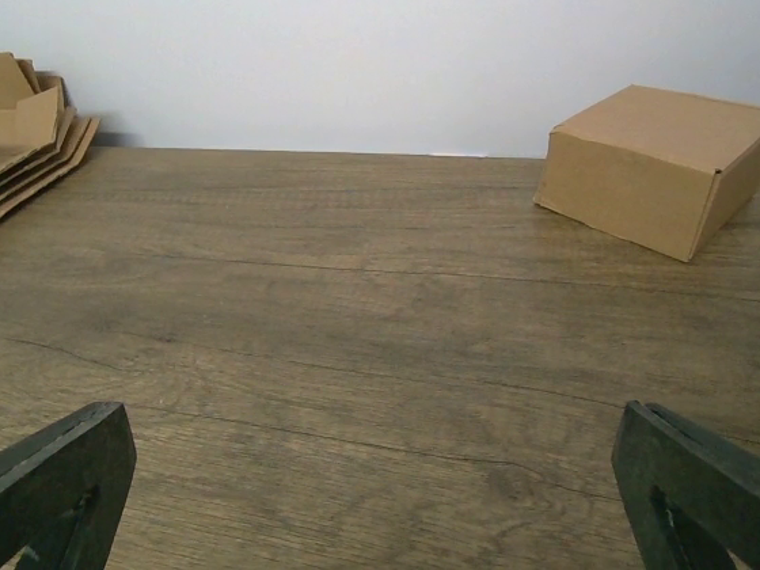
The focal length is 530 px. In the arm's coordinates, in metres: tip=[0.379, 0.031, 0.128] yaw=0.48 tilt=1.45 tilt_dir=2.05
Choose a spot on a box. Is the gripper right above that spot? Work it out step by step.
Box: at (654, 166)
Where the gripper would land: below the image
Gap right in the image ≈ 0.161 m
Gap up in the image ≈ 0.219 m
Image right, in the arm's axes = (cos(yaw), sin(yaw)) = (cos(0.48), sin(0.48)) = (0.887, 0.462)
Image up, in the arm's axes = (-sin(yaw), cos(yaw)) = (-0.462, 0.887)
Move = gap right * image right + gap up * image up = 0.161 * (0.887, 0.462) + 0.219 * (-0.462, 0.887) = (0.042, 0.269) m
Target = tip + move = (0.379, 0.031) + (0.042, 0.269) = (0.421, 0.300) m
Length of the move = sqrt(0.042^2 + 0.269^2) = 0.272 m
Lined up (within 0.02 m)? 0.272 >= 0.02, so no
